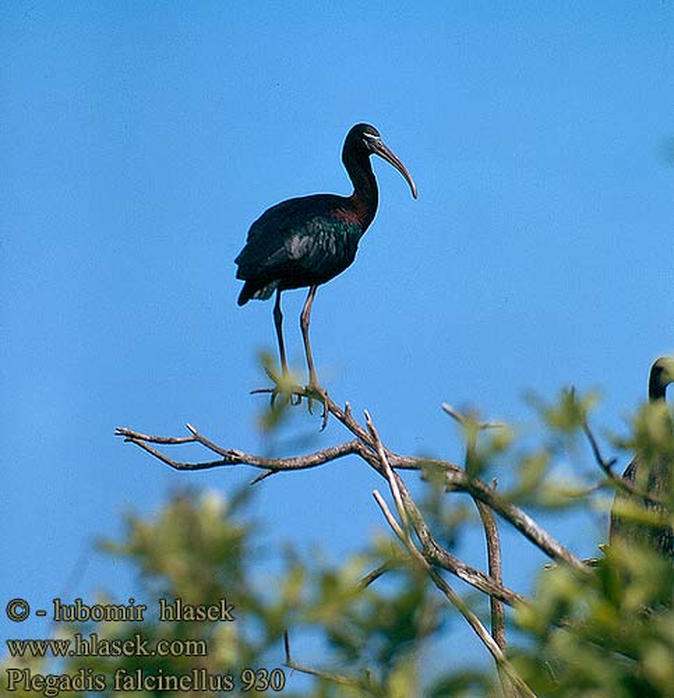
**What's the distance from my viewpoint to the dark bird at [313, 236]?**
3.14m.

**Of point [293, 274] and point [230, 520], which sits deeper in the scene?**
Point [293, 274].

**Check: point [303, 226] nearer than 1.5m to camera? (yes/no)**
No.

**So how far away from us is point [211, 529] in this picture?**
1.35m.

